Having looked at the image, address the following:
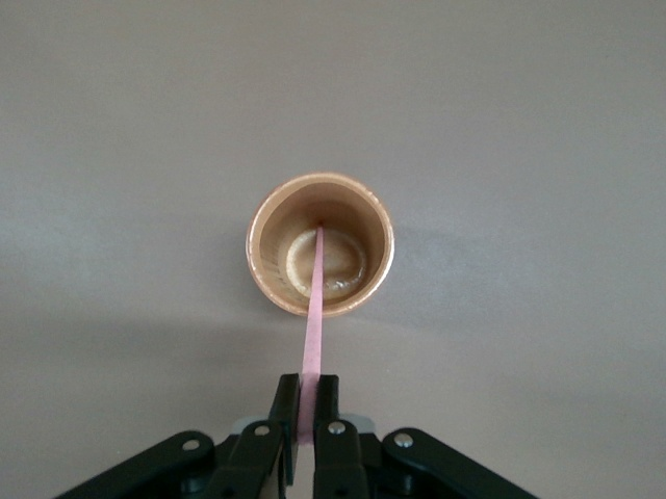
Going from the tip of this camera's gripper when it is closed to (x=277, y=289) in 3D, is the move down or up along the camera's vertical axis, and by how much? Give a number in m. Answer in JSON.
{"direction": "up", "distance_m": 0.037}

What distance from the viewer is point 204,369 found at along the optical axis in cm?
33.5

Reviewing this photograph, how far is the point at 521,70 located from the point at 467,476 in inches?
14.40

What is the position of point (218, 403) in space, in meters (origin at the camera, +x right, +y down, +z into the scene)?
(-0.097, 0.127, 0.332)

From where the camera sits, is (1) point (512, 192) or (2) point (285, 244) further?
(1) point (512, 192)

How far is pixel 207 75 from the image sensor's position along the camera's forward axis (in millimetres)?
362

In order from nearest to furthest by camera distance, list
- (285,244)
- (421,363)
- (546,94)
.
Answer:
(285,244)
(421,363)
(546,94)

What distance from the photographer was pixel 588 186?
345mm

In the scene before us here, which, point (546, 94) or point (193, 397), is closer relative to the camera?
point (193, 397)

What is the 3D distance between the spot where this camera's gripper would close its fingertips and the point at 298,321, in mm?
175

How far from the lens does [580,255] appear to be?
0.339m

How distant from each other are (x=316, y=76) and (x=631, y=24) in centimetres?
28.6

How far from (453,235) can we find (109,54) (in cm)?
35.0

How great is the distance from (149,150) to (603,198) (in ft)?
1.307

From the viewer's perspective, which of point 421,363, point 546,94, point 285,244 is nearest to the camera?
point 285,244

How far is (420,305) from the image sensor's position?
0.337 m

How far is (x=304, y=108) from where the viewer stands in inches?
14.04

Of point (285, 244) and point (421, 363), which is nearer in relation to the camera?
point (285, 244)

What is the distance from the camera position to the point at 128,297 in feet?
1.123

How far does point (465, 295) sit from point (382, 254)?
141mm

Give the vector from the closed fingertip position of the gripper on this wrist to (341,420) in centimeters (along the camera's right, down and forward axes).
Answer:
(1.3, -0.9, -4.3)

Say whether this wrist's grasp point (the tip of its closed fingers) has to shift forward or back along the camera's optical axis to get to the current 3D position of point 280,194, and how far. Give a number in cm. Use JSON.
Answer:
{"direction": "forward", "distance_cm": 6.2}

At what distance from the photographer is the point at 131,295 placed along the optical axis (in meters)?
0.342

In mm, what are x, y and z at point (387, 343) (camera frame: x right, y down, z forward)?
(43, 77, 335)

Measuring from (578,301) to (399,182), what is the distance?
0.181 m

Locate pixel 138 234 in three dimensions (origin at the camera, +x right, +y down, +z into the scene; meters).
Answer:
(-0.170, -0.015, 0.348)

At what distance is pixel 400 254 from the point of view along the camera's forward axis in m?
0.342
